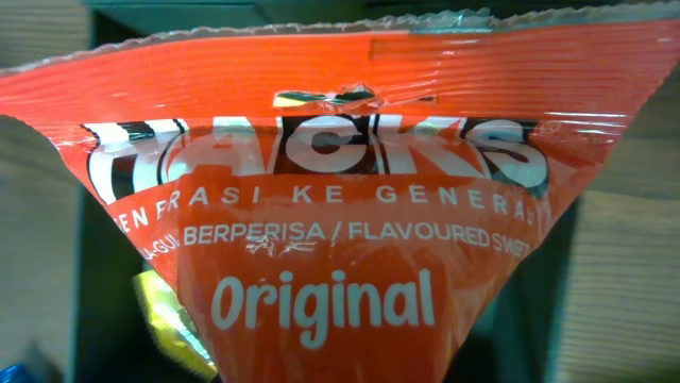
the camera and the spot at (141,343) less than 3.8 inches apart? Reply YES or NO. NO
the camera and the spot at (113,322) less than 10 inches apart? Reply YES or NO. YES
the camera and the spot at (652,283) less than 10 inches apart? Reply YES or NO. YES
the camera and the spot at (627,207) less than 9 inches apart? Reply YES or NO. YES
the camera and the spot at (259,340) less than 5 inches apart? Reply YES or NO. YES
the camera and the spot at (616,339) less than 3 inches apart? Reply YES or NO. NO
